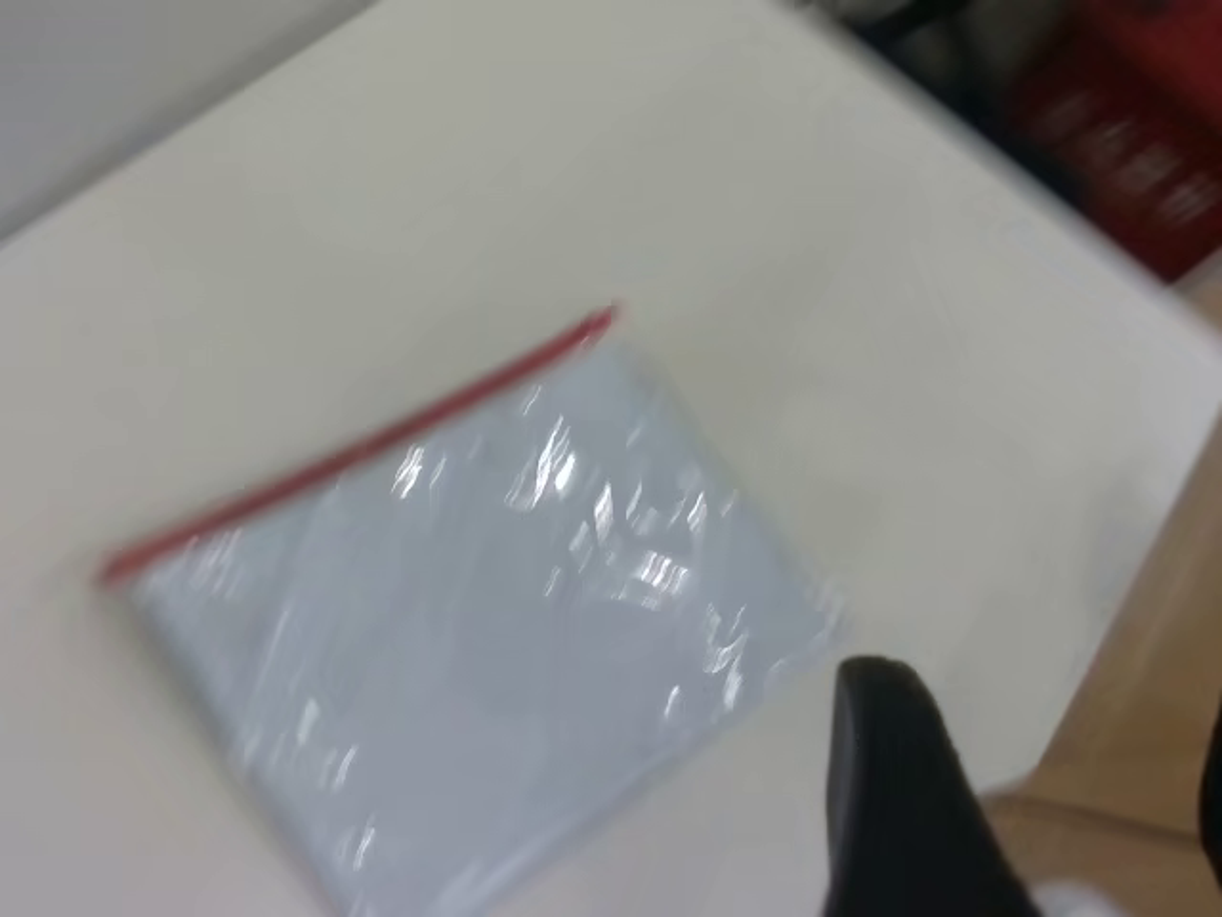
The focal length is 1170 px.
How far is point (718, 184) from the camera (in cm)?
73.4
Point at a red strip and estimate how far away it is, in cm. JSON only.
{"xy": [134, 558], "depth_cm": 55.2}
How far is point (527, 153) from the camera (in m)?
0.712
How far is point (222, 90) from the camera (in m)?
0.686
